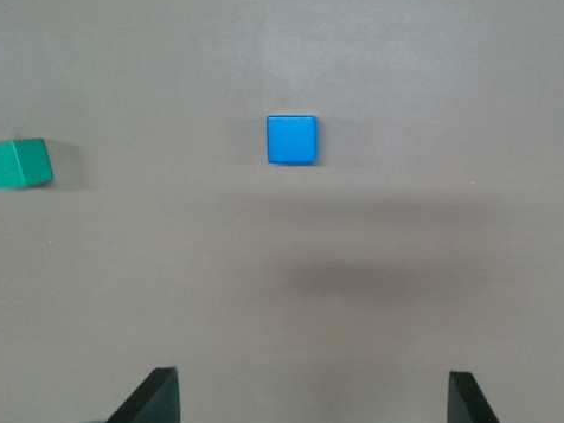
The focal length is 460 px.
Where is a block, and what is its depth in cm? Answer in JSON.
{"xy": [17, 164], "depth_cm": 48.9}
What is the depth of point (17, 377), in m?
0.596
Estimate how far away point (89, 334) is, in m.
0.582
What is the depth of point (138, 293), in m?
0.570
